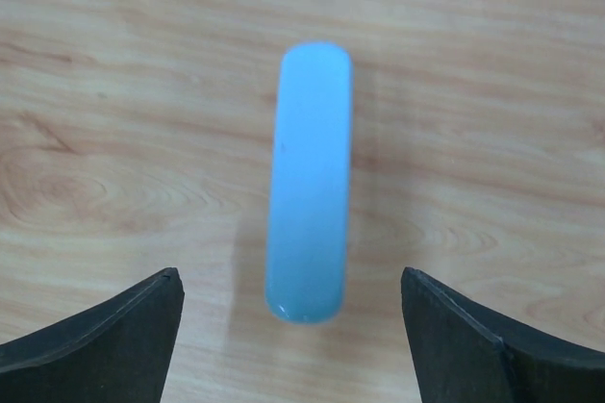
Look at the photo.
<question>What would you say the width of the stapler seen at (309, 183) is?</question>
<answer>Looks like 2.8 centimetres.</answer>
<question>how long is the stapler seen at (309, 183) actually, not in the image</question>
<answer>10.6 centimetres end to end.</answer>
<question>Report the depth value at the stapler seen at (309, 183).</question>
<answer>Close to 14.9 centimetres.</answer>
